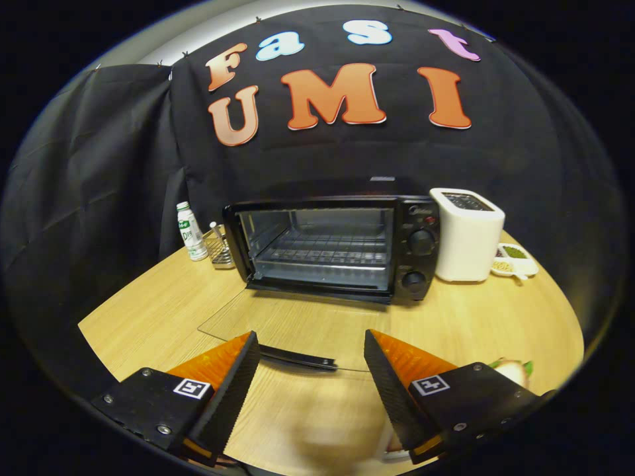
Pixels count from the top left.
Taking depth into account, what's the distance between the bottle seen at (191,231) and the white toaster seen at (467,235) (meters)? Digits only.

0.625

How far away from the viewer does the toaster oven seen at (335,248) sit (meters)? Digits only.

0.427

Checking: how far is the spot at pixel (361,171) from my camera right now (meters)? Digits only.

0.687

The counter seen at (474,317) is how far from the toaster oven seen at (335,248) (meters)? Digits only.

0.299

Is it the bottle seen at (191,231) or the counter seen at (474,317) that's closer to the camera?

counter

Could you figure out which of the white toaster seen at (467,235) and the spot at pixel (362,226) is farther away?

spot at pixel (362,226)

